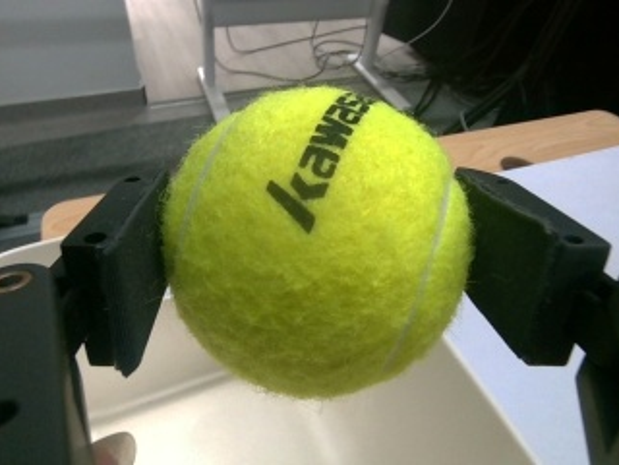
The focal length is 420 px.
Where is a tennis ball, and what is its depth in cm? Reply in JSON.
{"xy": [316, 250], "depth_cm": 7.7}
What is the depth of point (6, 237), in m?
1.22
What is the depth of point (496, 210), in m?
0.09
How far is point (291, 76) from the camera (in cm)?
202.0
